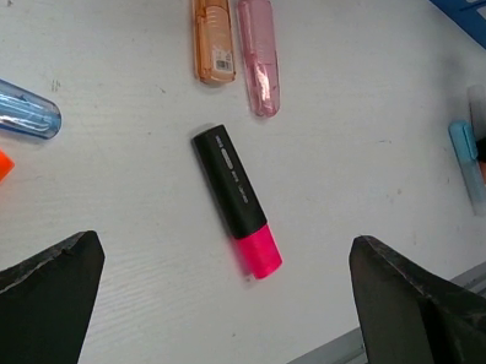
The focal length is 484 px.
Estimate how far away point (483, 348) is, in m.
0.068
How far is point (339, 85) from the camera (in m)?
0.409
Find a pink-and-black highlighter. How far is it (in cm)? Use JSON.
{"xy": [236, 200], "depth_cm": 31.2}
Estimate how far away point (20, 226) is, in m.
0.240
